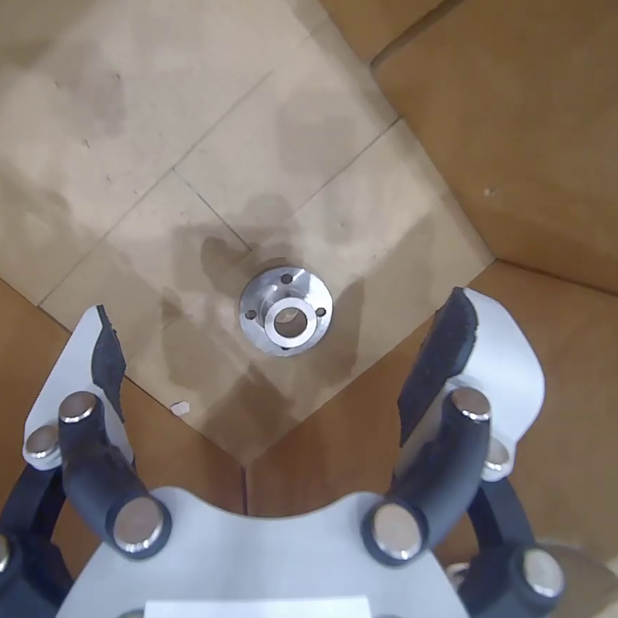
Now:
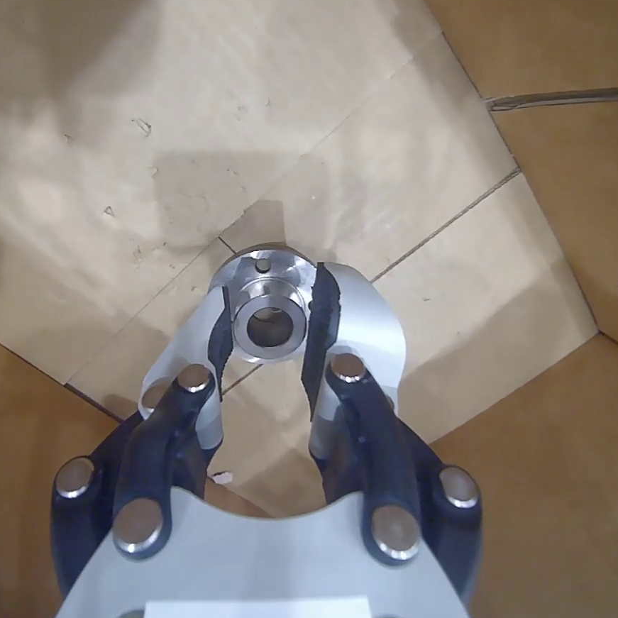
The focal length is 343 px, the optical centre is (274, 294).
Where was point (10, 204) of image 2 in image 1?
[5, 137]
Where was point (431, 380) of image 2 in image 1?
[358, 303]
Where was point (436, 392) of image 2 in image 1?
[364, 314]
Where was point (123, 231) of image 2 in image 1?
[95, 161]
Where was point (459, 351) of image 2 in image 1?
[378, 274]
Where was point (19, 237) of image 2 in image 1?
[9, 164]
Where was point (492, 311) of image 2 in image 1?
[400, 237]
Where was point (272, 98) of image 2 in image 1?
[211, 59]
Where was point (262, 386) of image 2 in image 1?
[212, 307]
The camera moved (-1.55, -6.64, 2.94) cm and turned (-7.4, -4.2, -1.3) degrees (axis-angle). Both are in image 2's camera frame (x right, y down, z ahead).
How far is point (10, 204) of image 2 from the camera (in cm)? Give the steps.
Match in image 1: (5, 137)
Lens distortion: too large to triangulate
Depth by eye ≈ 13.1 cm
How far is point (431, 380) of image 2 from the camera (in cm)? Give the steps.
Match in image 1: (358, 303)
Lens distortion: small
With the camera's turn undone = (358, 303) rotated by (7.4, 4.2, 1.3) degrees = (386, 261)
Shift in y = 261 - 380 = -119 px
Pixels from centre = 261 - 294 = -33 px
Depth = (focal length · move down - pixels from centre · move ahead) / shift = (343 · (-6.64) - (-33) · 2.94) / (-119) = (-2277.52 - (-97.02)) / (-119) = -2180.5 / (-119) = 18.3 cm
